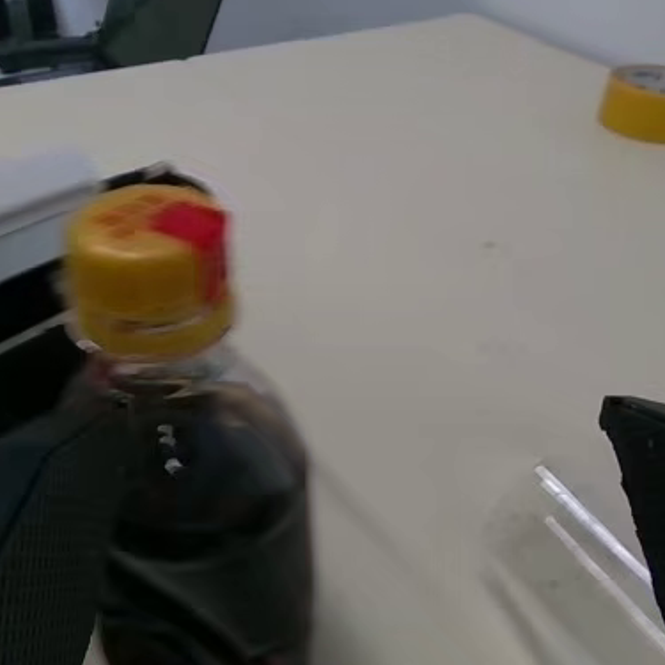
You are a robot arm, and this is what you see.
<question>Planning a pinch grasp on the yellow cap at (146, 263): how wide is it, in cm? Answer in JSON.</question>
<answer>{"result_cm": 2.7}</answer>
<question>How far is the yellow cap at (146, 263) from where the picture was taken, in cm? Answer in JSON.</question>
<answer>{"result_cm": 11.3}</answer>
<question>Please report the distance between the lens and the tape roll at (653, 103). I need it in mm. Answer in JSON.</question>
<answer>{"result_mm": 578}</answer>
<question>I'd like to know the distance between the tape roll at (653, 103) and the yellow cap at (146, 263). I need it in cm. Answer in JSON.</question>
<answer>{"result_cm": 59.8}</answer>
